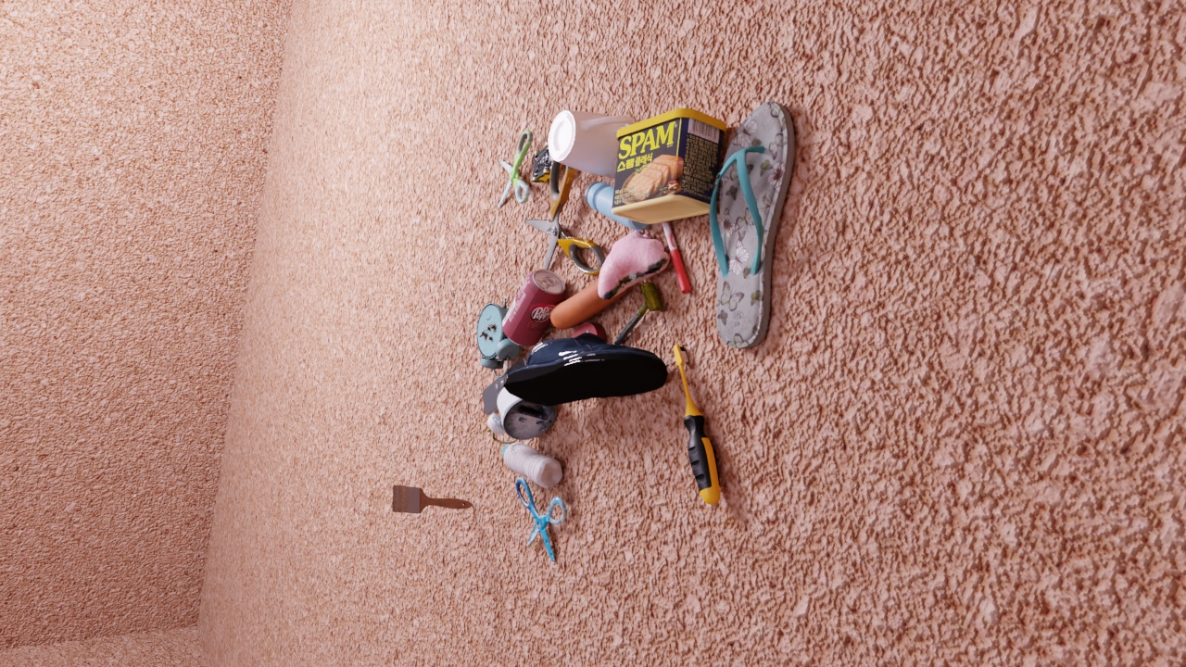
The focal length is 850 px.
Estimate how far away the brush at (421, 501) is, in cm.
142.2
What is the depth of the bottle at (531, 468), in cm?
127.1
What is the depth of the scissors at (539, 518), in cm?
125.0
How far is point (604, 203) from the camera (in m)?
1.109
